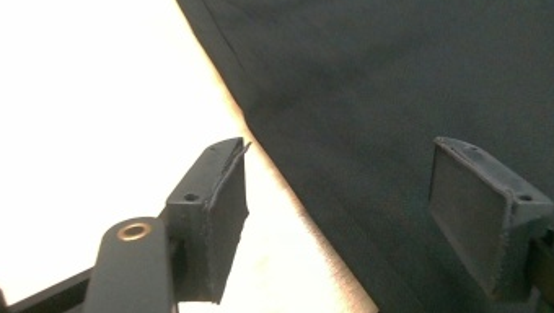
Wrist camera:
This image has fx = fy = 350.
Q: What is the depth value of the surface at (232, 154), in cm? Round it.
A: 9 centimeters
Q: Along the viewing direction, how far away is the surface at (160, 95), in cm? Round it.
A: 18 centimeters
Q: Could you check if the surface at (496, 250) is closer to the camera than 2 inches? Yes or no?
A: No
